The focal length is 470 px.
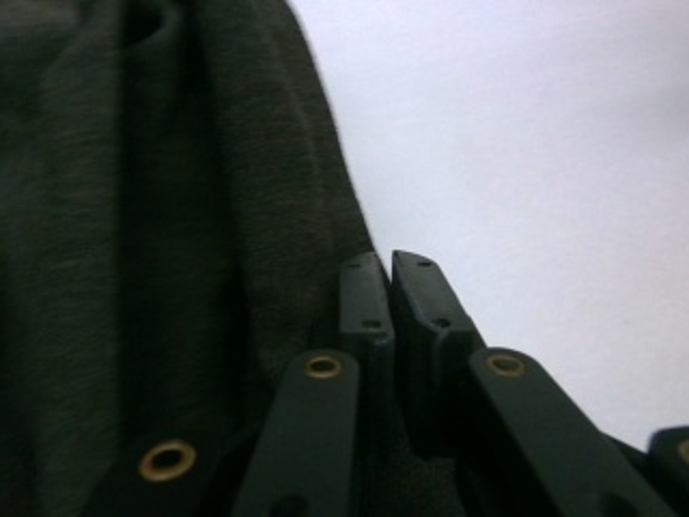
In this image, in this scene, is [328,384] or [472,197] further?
[472,197]

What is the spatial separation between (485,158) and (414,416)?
187 millimetres

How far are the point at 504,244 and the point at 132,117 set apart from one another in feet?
0.559

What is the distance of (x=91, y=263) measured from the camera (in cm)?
11.1

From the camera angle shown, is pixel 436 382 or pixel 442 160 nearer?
pixel 436 382

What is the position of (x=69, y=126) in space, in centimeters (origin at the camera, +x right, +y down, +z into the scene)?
(-7.0, -3.4, 12.0)

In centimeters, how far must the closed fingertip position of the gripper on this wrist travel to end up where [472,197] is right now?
13.5

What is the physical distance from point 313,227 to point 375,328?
4.1 cm

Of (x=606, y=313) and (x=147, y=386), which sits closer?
(x=147, y=386)

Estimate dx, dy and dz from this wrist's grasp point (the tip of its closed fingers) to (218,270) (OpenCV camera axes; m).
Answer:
(-0.053, -0.003, 0.048)

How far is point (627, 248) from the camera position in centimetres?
23.9

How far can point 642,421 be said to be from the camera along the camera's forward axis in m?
0.214

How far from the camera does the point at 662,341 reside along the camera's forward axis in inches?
8.96

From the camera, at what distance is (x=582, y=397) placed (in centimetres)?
21.3

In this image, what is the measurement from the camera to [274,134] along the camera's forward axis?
115 mm

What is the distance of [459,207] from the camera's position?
0.752 feet

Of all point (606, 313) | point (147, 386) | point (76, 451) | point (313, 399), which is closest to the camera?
point (313, 399)

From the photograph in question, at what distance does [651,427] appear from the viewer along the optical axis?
0.214m

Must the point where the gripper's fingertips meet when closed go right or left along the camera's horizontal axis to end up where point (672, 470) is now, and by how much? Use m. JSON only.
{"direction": "right", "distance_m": 0.028}

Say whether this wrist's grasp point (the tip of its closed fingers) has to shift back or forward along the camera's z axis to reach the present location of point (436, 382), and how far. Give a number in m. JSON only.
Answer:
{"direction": "back", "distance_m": 0.035}

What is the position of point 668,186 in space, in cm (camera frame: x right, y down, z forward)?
(17.9, -4.0, 25.6)

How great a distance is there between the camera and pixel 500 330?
21.5cm

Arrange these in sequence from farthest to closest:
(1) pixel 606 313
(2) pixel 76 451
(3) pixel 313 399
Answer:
(1) pixel 606 313 > (2) pixel 76 451 > (3) pixel 313 399

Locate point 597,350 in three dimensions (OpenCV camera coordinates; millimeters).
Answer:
(120, 44, 220)

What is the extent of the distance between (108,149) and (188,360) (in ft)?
0.215

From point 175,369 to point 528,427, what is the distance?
11.2cm

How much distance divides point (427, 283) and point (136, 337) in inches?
3.68
